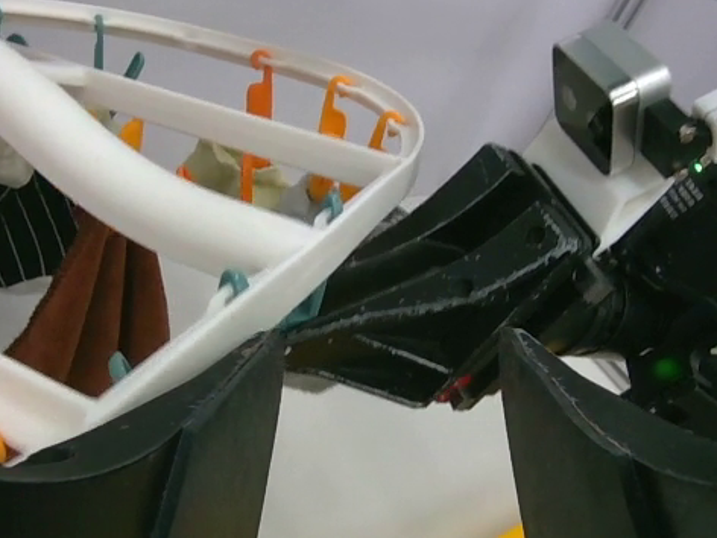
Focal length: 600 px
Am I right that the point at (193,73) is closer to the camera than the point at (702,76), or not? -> Yes.
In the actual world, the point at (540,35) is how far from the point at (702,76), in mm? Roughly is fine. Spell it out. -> Two hundred forty-six millimetres.
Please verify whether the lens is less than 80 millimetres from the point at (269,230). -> No.
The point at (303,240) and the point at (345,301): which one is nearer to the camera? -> The point at (303,240).
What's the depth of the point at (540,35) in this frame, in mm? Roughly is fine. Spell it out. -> Eight hundred ninety-three millimetres.
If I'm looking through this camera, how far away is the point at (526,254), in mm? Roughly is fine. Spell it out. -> Two hundred eleven millimetres.
